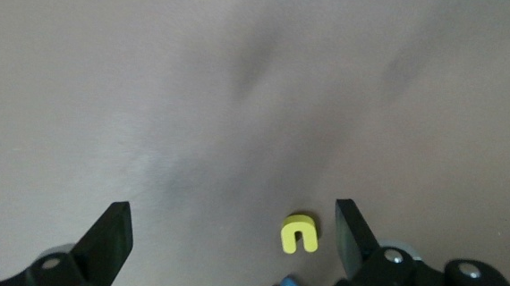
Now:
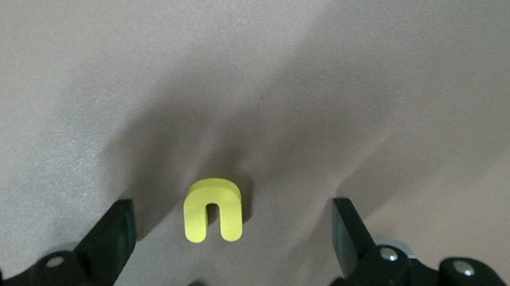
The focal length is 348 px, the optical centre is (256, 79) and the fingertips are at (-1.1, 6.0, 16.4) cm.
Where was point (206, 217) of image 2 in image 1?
[295, 238]
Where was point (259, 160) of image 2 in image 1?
[324, 202]
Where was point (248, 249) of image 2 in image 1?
[322, 256]
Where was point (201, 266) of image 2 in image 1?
[294, 266]
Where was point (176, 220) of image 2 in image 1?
[277, 240]
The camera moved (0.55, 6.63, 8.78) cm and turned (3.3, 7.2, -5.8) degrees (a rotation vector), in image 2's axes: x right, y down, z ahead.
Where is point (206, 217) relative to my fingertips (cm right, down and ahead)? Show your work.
Same point in image 1: (295, 238)
Lens distortion: small
Corrected for the turn = (295, 238) rotated by (-3.3, -7.2, 5.8) degrees = (234, 263)
Parallax in y = 263 - 217 = 46 px
Pixels from centre = 263 - 79 = 184 px
Depth = (focal length * move down - pixels from centre * move ahead) / parallax = (348 * 6.63 - 184 * 8.78) / 46 = (2307.24 - 1615.52) / 46 = 691.72 / 46 = 15.0 cm
Right of the camera = (x - centre x) * depth / focal length = (206 - 256) * 15.0 / 348 = -2.2 cm
Down from the camera = (y - centre y) * depth / focal length = (217 - 79) * 15.0 / 348 = 5.9 cm
Offset = (right, down, depth) - fingertips = (-2.2, 5.9, 15.0) - (-1.1, 6.0, 16.4) = (-1.1, -0.1, -1.4) cm
Between the fingers? yes
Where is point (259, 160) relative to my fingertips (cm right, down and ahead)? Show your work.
Same point in image 1: (324, 202)
Lens distortion: small
Corrected for the turn = (324, 202) rotated by (-3.3, -7.2, 5.8) degrees = (267, 227)
Parallax in y = 227 - 160 = 67 px
Pixels from centre = 227 - 79 = 148 px
Depth = (focal length * move down - pixels from centre * move ahead) / parallax = (348 * 6.63 - 148 * 8.78) / 67 = (2307.24 - 1299.44) / 67 = 1007.8 / 67 = 15.0 cm
Right of the camera = (x - centre x) * depth / focal length = (259 - 256) * 15.0 / 348 = 0.1 cm
Down from the camera = (y - centre y) * depth / focal length = (160 - 79) * 15.0 / 348 = 3.5 cm
Offset = (right, down, depth) - fingertips = (0.1, 3.5, 15.0) - (-1.1, 6.0, 16.4) = (1.2, -2.5, -1.4) cm
Between the fingers? no
